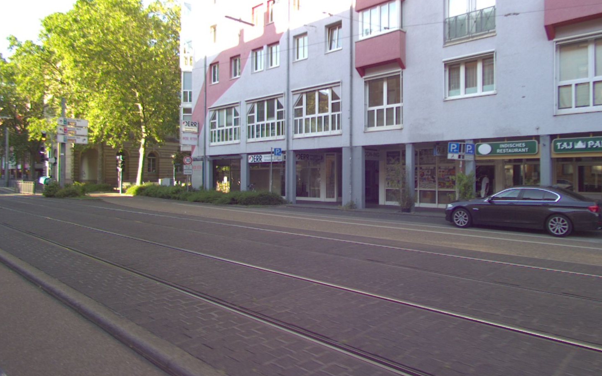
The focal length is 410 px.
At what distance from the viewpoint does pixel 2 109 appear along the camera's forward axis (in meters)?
57.7

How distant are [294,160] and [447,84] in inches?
387

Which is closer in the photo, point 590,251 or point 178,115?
point 590,251

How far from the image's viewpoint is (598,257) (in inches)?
323

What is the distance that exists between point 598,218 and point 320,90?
14.3m

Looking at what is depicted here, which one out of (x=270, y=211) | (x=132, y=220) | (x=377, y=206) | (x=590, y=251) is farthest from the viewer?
(x=377, y=206)

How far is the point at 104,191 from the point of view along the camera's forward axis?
139ft

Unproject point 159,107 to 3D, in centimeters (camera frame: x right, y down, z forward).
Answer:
(-1203, -667, 3575)

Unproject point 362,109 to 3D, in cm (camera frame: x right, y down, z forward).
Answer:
(305, -377, 2014)

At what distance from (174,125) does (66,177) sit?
25877 mm

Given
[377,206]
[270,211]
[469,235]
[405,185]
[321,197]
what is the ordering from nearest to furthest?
1. [469,235]
2. [405,185]
3. [270,211]
4. [377,206]
5. [321,197]

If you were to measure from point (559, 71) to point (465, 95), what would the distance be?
3.42 metres

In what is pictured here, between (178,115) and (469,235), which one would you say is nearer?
(469,235)

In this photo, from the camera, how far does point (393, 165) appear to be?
73.5ft

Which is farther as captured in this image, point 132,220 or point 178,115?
point 178,115

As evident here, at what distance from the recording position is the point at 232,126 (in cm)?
2789

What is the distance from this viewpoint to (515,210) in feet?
41.4

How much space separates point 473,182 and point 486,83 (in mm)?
3940

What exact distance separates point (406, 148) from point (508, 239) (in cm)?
784

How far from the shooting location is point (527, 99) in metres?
14.7

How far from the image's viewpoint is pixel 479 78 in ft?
53.1

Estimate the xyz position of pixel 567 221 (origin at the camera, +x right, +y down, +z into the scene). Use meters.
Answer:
(7.75, 0.94, 11.73)

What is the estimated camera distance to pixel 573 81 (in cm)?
1383
